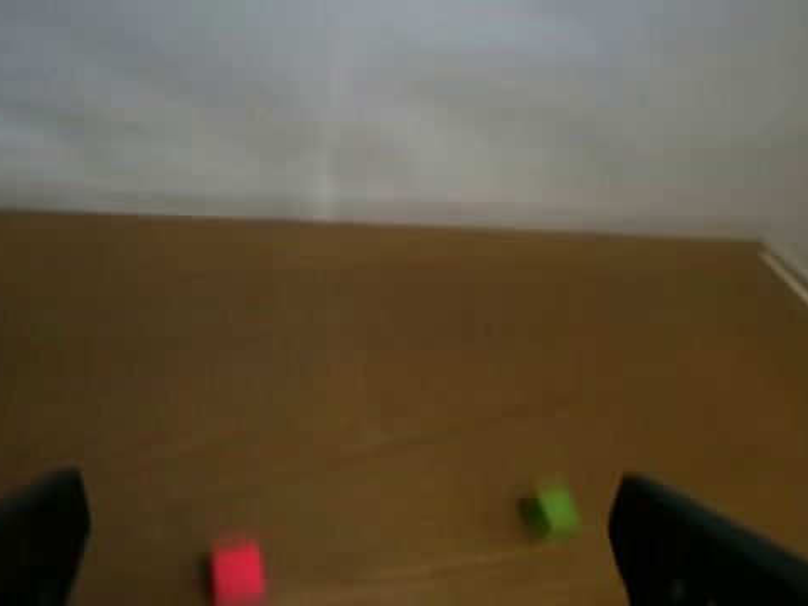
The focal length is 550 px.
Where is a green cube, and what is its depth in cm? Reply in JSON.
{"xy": [549, 509], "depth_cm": 38.7}
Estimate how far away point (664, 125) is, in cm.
66.0
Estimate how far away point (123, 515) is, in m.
0.33
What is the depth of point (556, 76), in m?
0.57
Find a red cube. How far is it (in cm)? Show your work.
Position in the image: (236, 569)
Edges: (207, 571), (263, 571)
Apparent size = 263 - 207 = 56 px
Real size ≈ 3.1 cm
Distance = focal length · real size / apparent size = 550 · 3.1 / 56 = 30.4 cm
